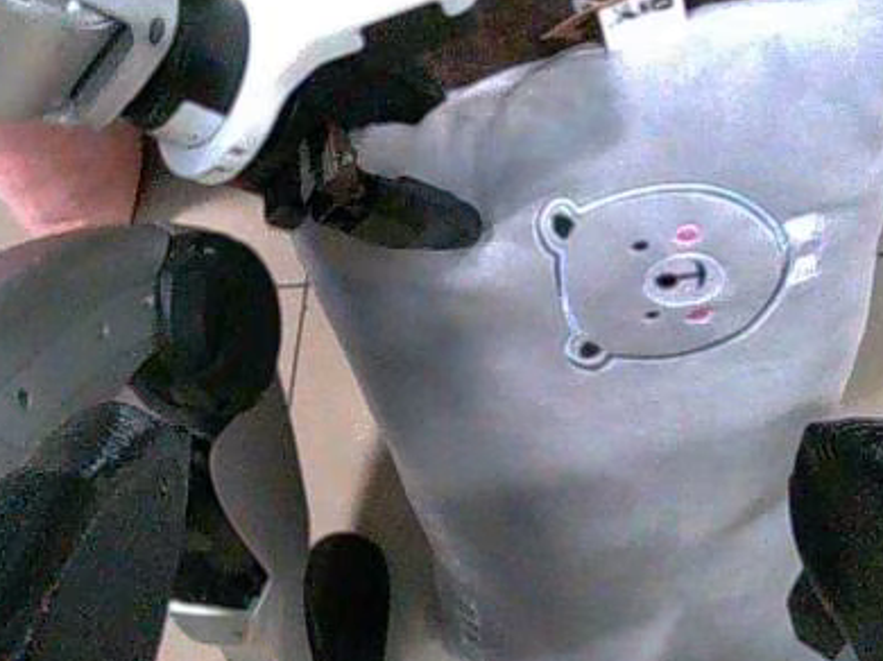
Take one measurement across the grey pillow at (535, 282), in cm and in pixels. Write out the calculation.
Physical size ≈ 22.6 cm
Edge pixels: (305, 234), (855, 349)
Size in pixels = √((855 - 305)² + (349 - 234)²) = 562 px
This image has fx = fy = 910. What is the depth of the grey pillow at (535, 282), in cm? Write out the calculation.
Distance from the camera = focal length × physical size / size in pixels = 910 × 22.6 / 562 = 36.6 cm
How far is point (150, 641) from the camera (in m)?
0.091
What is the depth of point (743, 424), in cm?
37.5
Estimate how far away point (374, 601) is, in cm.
64.7
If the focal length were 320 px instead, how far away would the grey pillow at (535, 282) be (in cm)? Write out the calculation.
Distance from the camera = focal length × physical size / size in pixels = 320 × 22.6 / 562 = 12.9 cm
